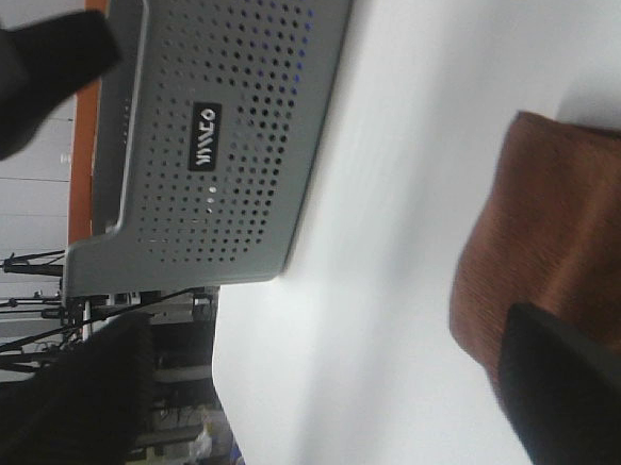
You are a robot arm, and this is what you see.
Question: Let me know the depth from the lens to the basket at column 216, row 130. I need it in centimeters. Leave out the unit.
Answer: 38

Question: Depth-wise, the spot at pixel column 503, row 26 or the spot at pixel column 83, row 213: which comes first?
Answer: spot at pixel column 503, row 26

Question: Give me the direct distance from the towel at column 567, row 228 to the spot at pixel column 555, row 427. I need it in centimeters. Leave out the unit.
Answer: 10

